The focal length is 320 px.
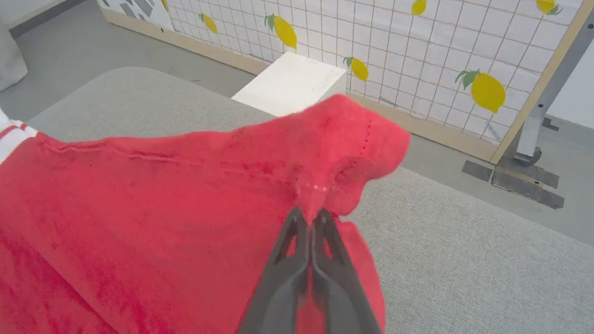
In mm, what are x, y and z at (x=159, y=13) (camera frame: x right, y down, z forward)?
(-543, -609, 1277)

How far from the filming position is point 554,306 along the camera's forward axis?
29.2cm

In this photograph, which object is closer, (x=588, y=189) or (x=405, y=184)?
(x=405, y=184)

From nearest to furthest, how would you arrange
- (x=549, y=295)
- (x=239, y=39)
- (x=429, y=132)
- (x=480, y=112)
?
1. (x=549, y=295)
2. (x=480, y=112)
3. (x=429, y=132)
4. (x=239, y=39)

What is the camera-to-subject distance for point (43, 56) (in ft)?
4.892

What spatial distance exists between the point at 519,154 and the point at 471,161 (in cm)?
11.0

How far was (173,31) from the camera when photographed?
4.309 feet

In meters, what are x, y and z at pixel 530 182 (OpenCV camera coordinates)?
(0.586, 0.039, 0.781)

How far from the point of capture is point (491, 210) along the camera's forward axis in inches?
15.08

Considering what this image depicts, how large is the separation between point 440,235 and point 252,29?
926mm

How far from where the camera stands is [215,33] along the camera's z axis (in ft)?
3.837

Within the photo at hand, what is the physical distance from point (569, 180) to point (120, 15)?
1.799 metres

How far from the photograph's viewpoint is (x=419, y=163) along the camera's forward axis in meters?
0.867

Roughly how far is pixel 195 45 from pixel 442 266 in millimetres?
1268

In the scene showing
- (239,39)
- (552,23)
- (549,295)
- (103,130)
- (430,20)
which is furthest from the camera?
(239,39)

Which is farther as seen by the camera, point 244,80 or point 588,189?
point 244,80

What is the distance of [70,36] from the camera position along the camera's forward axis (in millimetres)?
1576

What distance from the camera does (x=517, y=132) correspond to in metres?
0.767

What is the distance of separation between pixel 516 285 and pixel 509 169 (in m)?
0.619

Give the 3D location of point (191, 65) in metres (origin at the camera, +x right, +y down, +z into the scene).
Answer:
(-0.420, -0.405, 1.290)

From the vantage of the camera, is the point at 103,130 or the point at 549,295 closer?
the point at 549,295

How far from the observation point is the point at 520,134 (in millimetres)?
800

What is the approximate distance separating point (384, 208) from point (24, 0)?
6.868 feet
